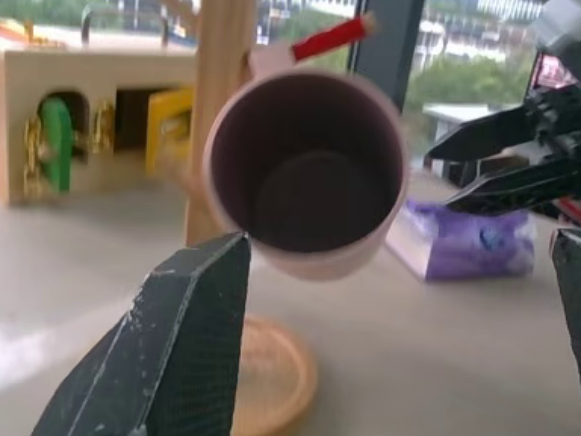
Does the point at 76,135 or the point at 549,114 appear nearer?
the point at 549,114

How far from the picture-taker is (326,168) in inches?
11.18

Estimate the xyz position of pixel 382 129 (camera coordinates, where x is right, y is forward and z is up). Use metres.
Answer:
(0.038, 0.246, 0.037)

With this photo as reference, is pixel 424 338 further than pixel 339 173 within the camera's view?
Yes

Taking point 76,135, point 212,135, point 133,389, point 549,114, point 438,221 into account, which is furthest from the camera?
point 76,135

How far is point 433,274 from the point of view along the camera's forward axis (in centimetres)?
48.7

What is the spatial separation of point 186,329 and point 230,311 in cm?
2.0

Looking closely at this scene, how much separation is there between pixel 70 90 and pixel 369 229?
0.363 m

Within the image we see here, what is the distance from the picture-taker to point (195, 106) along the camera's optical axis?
288 mm

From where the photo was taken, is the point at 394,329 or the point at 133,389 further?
the point at 394,329

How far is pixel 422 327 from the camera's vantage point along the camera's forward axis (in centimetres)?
41.3

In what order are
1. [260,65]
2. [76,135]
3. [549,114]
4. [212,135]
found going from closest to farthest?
[212,135], [260,65], [549,114], [76,135]

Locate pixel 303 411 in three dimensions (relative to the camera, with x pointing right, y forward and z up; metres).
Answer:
(0.007, 0.305, -0.098)

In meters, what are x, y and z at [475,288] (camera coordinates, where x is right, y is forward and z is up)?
(0.155, 0.488, -0.059)

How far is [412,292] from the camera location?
0.468 metres

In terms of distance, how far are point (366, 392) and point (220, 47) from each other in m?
0.204

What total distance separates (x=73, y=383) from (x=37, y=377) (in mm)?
283

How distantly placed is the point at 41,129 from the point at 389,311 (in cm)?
32.3

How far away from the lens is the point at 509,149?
39.9 cm

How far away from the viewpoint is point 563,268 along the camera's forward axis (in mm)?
100

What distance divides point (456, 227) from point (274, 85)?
0.276 meters

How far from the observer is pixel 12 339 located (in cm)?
35.0

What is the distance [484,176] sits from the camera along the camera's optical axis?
0.373 meters
